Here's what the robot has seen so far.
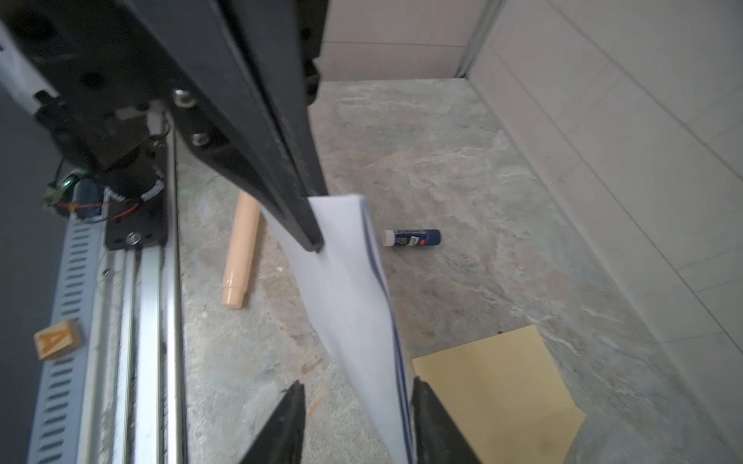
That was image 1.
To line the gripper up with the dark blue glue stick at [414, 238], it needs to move 10 centimeters to the right.
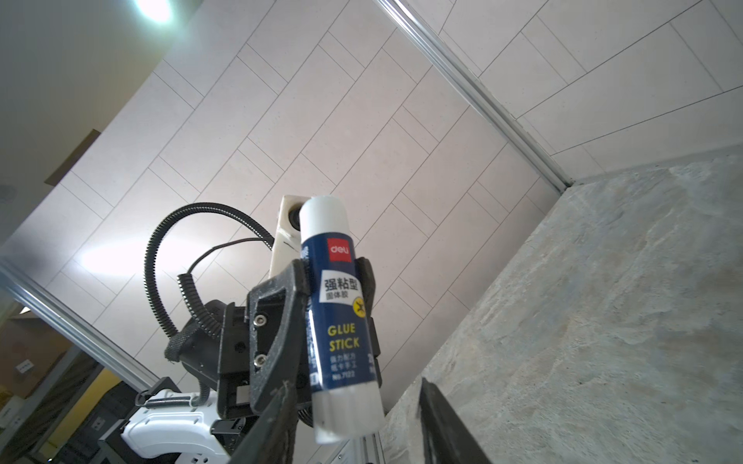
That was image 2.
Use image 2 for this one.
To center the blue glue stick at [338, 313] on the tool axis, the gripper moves 1 centimeter to the left and 2 centimeters up.
